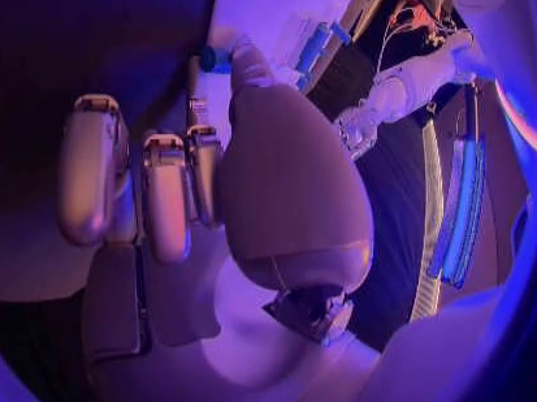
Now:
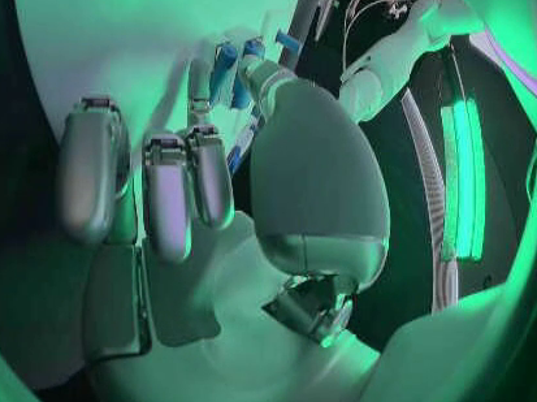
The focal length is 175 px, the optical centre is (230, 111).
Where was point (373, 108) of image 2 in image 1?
[397, 114]
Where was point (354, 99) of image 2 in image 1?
[381, 101]
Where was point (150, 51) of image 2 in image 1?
[276, 3]
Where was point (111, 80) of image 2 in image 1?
[256, 10]
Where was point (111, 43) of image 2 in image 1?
out of view
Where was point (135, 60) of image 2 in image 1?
[269, 5]
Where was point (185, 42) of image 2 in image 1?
[291, 5]
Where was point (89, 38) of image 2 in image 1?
out of view
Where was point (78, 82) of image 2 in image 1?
[243, 3]
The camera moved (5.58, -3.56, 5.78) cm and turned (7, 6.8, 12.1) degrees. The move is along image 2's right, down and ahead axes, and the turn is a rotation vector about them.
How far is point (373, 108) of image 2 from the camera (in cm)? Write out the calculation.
In image 1: (397, 114)
Lens distortion: too large to triangulate
Estimated depth ≈ 30.9 cm
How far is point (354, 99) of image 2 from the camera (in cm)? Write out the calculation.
In image 1: (381, 101)
Lens distortion: too large to triangulate
Estimated depth ≈ 32.6 cm
